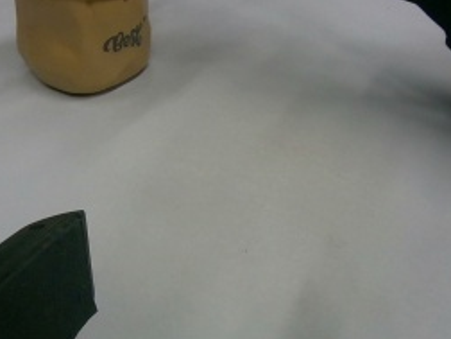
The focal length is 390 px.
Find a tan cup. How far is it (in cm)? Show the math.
Position in the image: (81, 42)
Edges: (18, 45), (149, 45)
Apparent size = 149 - 18 = 131 px
Real size ≈ 8.0 cm
Distance from the camera = focal length × real size / apparent size = 390 × 8.0 / 131 = 23.8 cm
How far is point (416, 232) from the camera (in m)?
0.218
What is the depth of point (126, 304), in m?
0.163
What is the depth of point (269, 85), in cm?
29.6
